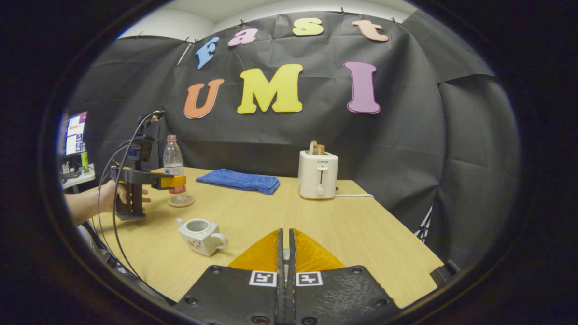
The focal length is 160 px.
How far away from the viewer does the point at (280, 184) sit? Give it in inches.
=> Estimated at 26.9 in.
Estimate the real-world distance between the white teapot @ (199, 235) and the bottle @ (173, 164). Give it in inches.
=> Best guess: 11.4 in.
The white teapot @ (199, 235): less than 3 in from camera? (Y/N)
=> N
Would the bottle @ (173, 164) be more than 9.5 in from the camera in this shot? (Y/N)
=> Y
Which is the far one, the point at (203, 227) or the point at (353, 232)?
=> Farther: the point at (353, 232)
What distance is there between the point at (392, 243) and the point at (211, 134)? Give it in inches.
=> ~38.5 in
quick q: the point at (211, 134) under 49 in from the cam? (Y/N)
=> Y
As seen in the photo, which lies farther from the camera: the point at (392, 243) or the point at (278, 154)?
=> The point at (278, 154), I'd say.
